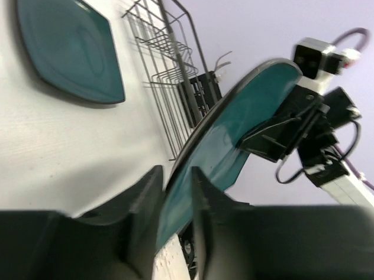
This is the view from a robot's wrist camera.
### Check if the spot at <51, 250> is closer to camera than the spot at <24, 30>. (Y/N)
Y

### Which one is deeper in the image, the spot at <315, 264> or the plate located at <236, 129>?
the plate located at <236, 129>

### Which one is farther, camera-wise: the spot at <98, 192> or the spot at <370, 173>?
the spot at <370, 173>

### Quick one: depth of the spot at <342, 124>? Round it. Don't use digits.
thirty-four centimetres

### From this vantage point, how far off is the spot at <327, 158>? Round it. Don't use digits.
thirty-seven centimetres

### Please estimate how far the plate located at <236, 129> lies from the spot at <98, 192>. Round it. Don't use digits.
twenty-two centimetres

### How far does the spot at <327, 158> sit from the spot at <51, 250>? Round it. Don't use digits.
forty-one centimetres

